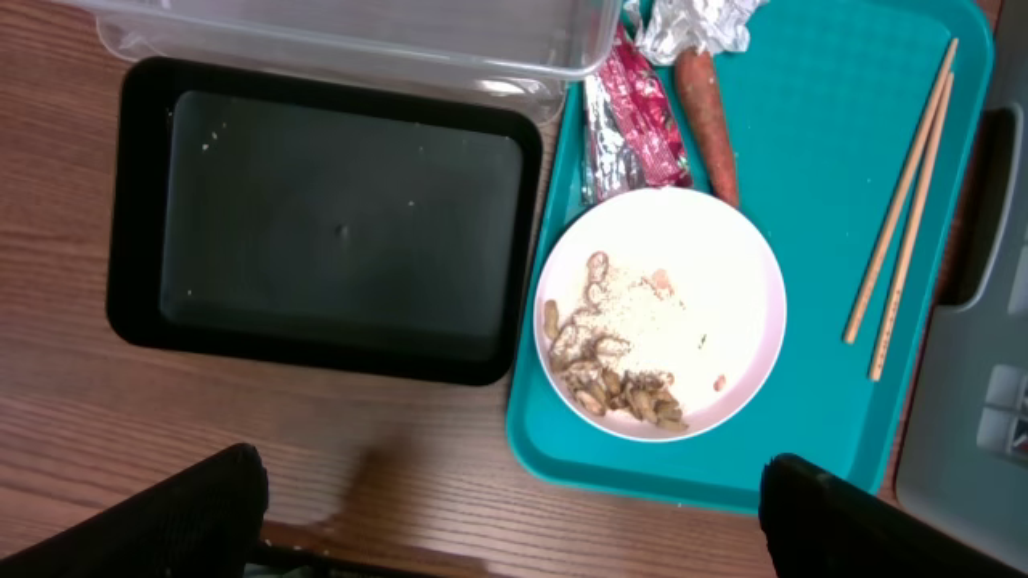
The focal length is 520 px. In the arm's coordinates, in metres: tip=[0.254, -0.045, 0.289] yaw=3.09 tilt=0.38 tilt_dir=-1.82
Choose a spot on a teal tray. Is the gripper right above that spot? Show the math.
Teal tray: at (826, 89)
Where the gripper would land: (481, 303)
Error right in the picture ≈ 0.257 m
Error up in the picture ≈ 0.163 m
Picture right, in the arm's axes = (cos(yaw), sin(yaw)) = (cos(3.09), sin(3.09)) = (-0.999, 0.052)
Picture up, in the arm's axes = (-sin(yaw), cos(yaw)) = (-0.052, -0.999)
Move = error right × picture right + error up × picture up = 0.257 × (-0.999, 0.052) + 0.163 × (-0.052, -0.999) = (-0.265, -0.149) m
New position = tip + move = (0.254, -0.045) + (-0.265, -0.149) = (-0.011, -0.194) m
Length of the move = √((-0.265)² + (-0.149)²) = 0.304 m
Lined up (within 0.02 m)? 0.304 ≥ 0.02, so no
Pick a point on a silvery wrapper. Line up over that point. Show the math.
Silvery wrapper: at (701, 24)
Where the gripper would land: (481, 303)
Error right in the picture ≈ 0.144 m
Error up in the picture ≈ 0.193 m
Picture right, in the arm's axes = (cos(yaw), sin(yaw)) = (cos(3.09), sin(3.09)) = (-0.999, 0.052)
Picture up, in the arm's axes = (-sin(yaw), cos(yaw)) = (-0.052, -0.999)
Move = error right × picture right + error up × picture up = 0.144 × (-0.999, 0.052) + 0.193 × (-0.052, -0.999) = (-0.154, -0.185) m
New position = tip + move = (0.254, -0.045) + (-0.154, -0.185) = (0.100, -0.230) m
Length of the move = √((-0.154)² + (-0.185)²) = 0.241 m
Lined up already (within 0.02 m)? 0.241 ≥ 0.02, so no
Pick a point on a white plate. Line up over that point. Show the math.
White plate: at (669, 230)
Where the gripper would land: (481, 303)
Error right in the picture ≈ 0.136 m
Error up in the picture ≈ 0.055 m
Picture right, in the arm's axes = (cos(yaw), sin(yaw)) = (cos(3.09), sin(3.09)) = (-0.999, 0.052)
Picture up, in the arm's axes = (-sin(yaw), cos(yaw)) = (-0.052, -0.999)
Move = error right × picture right + error up × picture up = 0.136 × (-0.999, 0.052) + 0.055 × (-0.052, -0.999) = (-0.139, -0.048) m
New position = tip + move = (0.254, -0.045) + (-0.139, -0.048) = (0.115, -0.093) m
Length of the move = √((-0.139)² + (-0.048)²) = 0.147 m
Lined up already (within 0.02 m)? 0.147 ≥ 0.02, so no
